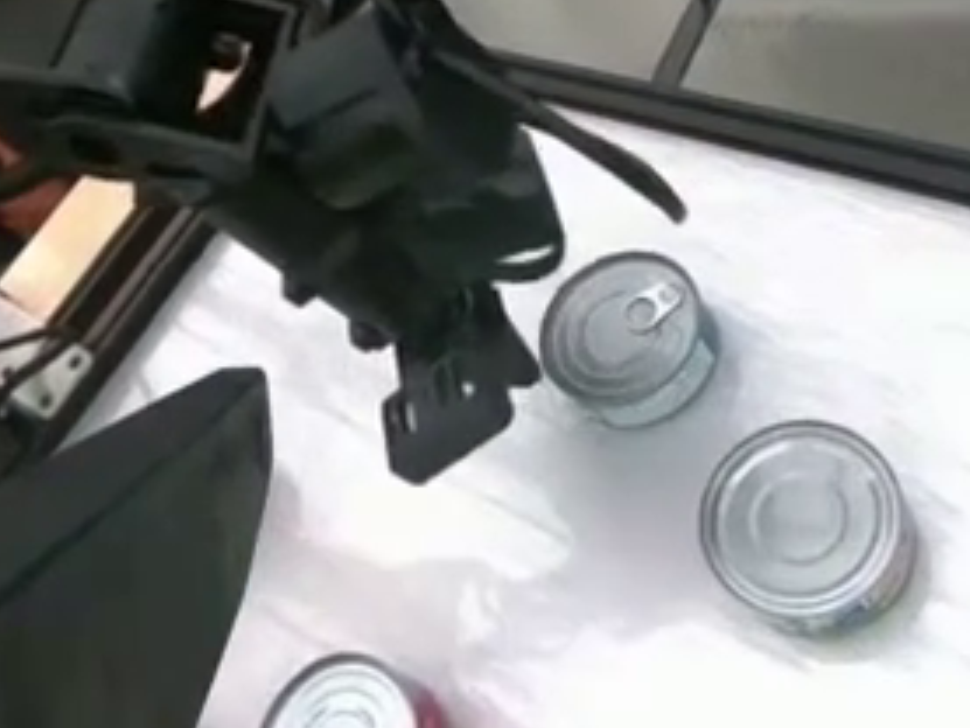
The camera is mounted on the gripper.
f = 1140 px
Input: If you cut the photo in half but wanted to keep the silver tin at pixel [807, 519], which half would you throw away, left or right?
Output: left
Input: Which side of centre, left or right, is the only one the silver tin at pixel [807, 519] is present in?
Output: right
